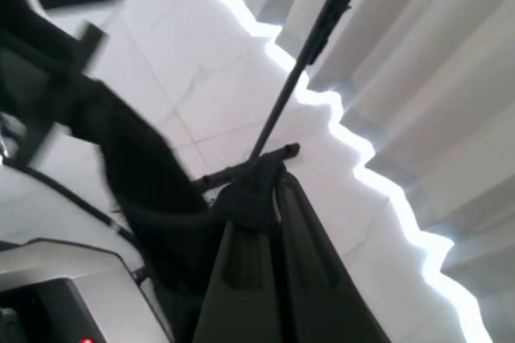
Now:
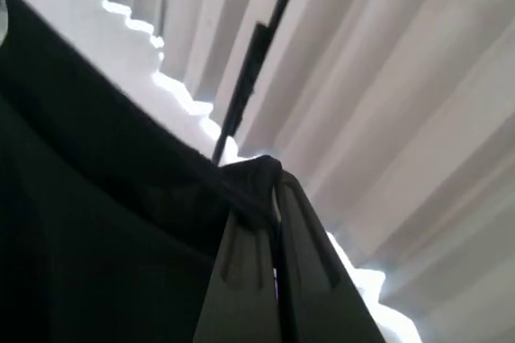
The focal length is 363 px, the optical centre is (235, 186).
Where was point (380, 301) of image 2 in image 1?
[443, 270]
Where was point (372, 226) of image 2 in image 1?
[452, 188]
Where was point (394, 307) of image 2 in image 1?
[457, 280]
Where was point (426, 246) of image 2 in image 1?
out of view
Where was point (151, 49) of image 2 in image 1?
out of view
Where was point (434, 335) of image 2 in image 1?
[499, 318]
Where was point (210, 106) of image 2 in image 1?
[278, 28]
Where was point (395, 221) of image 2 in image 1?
[483, 186]
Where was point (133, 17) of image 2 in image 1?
out of view
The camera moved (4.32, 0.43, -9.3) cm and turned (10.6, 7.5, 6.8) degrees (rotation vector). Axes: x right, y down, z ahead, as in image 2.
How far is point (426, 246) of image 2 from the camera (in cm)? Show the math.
Same point in image 1: out of view, so can't triangulate
Estimated depth ≈ 109.8 cm
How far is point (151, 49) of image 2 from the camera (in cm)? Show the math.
Same point in image 1: out of view, so can't triangulate
Estimated depth ≈ 181.9 cm
